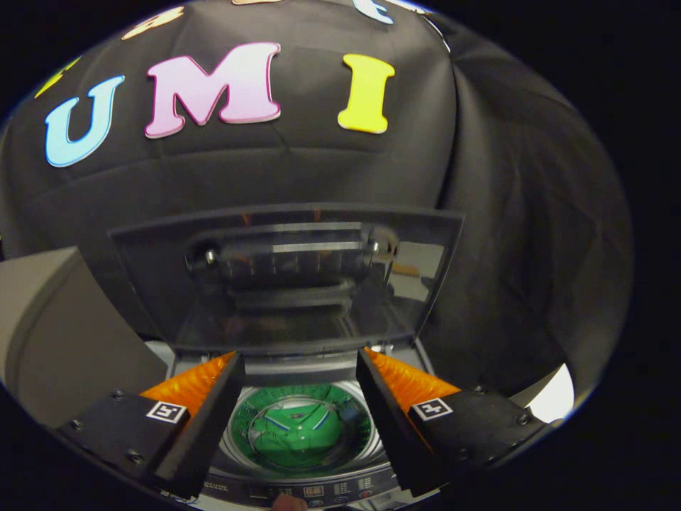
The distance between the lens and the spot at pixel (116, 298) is 21.5 inches.
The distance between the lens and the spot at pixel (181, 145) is 16.2 inches.
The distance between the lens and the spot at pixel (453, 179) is 27.3 inches.
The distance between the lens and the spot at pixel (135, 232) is 5.9 inches.
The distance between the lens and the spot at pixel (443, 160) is 27.0 inches.
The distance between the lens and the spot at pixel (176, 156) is 16.7 inches.
